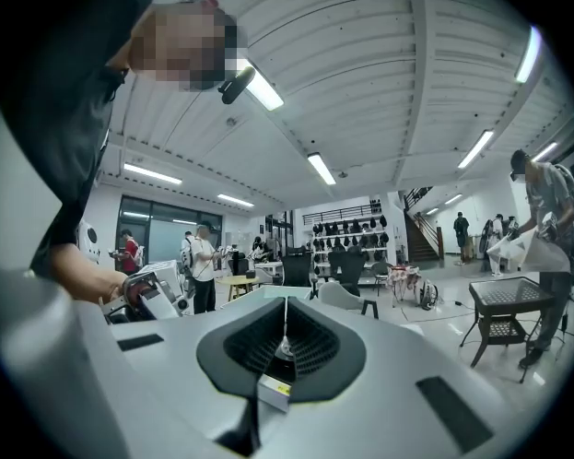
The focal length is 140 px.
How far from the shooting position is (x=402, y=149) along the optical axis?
1.953 m

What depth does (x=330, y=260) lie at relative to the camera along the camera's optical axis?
3152 millimetres

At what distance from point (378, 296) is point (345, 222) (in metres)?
1.884

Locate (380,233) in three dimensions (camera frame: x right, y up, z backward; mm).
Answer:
(2203, -98, -2895)

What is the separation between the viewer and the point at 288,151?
231.0 centimetres

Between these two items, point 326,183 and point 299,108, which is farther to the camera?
point 326,183

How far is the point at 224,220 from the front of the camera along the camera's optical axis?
4.854 meters

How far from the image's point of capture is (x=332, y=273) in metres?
3.090

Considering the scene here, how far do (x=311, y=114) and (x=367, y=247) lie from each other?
294.1 centimetres

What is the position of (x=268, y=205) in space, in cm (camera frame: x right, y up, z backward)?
(-61.3, 81.2, -453.0)

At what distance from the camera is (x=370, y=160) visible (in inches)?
97.15

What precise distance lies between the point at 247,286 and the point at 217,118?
237.4cm

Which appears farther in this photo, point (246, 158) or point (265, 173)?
point (265, 173)

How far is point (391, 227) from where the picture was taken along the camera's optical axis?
300.1cm

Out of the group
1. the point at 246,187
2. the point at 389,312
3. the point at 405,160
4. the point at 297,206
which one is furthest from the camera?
the point at 297,206

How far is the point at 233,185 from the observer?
127.39 inches

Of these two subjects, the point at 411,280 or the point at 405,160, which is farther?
the point at 405,160

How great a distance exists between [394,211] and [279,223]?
4.302m

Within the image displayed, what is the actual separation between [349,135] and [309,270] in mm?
2310

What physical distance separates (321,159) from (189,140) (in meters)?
2.166

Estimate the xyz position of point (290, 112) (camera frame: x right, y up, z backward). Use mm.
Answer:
(39, 1538, -1506)

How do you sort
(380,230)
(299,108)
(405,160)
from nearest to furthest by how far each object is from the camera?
(299,108) < (405,160) < (380,230)

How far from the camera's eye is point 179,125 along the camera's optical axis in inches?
55.64
